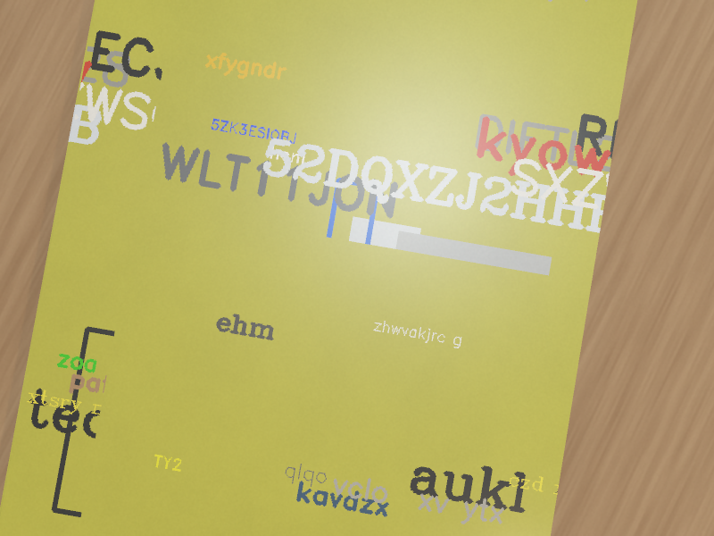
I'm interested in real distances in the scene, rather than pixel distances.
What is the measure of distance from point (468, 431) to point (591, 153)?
3.64 inches

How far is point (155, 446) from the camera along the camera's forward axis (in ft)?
0.622

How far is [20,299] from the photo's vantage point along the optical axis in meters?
0.211

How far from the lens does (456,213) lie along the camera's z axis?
19.1cm

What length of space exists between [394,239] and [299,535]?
0.093 meters

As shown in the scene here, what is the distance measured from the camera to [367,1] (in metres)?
0.193

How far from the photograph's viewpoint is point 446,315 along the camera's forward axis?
19.1cm

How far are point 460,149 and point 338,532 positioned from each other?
0.121m

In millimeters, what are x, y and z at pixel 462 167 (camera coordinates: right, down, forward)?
(32, -31, 192)

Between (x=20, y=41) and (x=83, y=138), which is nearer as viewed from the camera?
(x=83, y=138)

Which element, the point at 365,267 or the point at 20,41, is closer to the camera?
the point at 365,267

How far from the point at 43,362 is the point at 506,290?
0.464ft

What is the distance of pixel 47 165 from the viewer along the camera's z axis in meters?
0.212

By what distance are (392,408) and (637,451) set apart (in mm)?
87

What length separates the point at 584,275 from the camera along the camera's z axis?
191 millimetres

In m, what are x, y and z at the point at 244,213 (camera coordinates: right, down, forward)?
(-0.034, -0.017, 0.191)

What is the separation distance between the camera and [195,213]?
0.628 ft

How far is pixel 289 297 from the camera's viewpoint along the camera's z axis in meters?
0.191

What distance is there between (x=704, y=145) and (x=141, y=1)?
0.189m

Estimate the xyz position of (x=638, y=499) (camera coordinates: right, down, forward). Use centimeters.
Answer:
(9.4, 7.7, 20.9)
